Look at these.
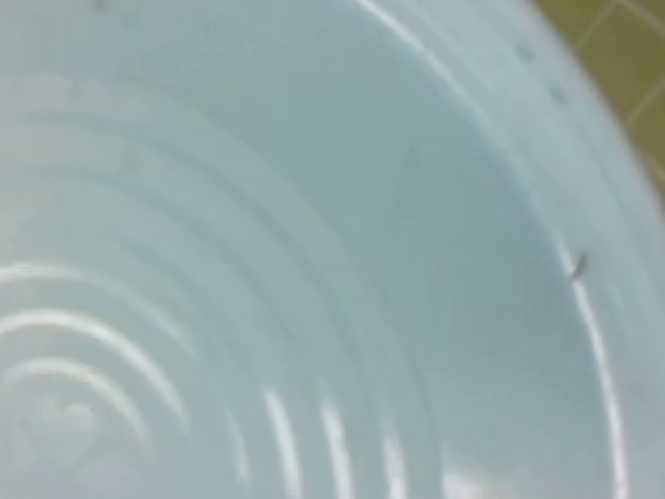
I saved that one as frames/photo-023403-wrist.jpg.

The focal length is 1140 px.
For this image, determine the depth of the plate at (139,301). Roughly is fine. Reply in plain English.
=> Roughly 17 cm from the viewpoint.
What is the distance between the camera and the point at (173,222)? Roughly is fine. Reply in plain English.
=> Around 17 cm.
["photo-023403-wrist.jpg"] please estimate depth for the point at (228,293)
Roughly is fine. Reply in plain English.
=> I'd estimate 17 cm.
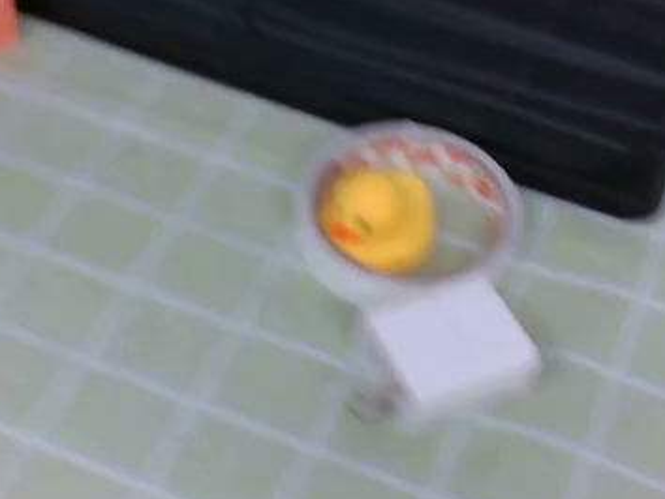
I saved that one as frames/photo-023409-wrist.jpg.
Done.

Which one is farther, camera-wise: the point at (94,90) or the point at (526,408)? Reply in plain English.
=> It's the point at (94,90).
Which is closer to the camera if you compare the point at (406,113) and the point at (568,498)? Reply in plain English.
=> The point at (568,498) sits closer.
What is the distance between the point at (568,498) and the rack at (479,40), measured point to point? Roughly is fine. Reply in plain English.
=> approx 23 cm
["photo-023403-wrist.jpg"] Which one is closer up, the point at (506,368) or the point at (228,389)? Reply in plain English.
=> The point at (506,368), it seems.
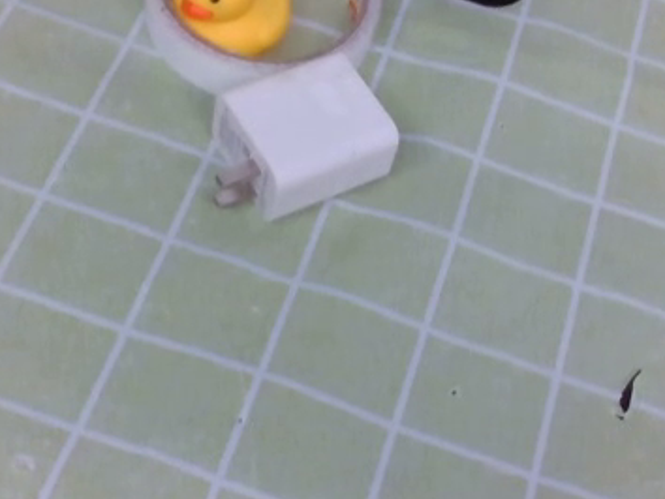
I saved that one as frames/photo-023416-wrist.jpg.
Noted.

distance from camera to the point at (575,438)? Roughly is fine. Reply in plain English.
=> I'd say 39 cm.
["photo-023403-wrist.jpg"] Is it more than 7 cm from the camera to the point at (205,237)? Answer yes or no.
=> Yes.
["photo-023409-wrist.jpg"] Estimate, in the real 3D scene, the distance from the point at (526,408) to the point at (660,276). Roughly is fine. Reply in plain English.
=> Roughly 9 cm.
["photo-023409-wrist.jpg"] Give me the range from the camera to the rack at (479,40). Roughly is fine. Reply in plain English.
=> 54 cm.
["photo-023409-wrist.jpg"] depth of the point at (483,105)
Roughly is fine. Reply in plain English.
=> 50 cm.
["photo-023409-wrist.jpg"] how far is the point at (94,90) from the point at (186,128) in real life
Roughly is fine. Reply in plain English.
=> roughly 5 cm
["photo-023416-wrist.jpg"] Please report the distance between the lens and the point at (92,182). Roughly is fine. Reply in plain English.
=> I'd say 41 cm.
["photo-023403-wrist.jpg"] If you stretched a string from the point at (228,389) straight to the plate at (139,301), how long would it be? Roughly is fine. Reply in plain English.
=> 2 cm or so.
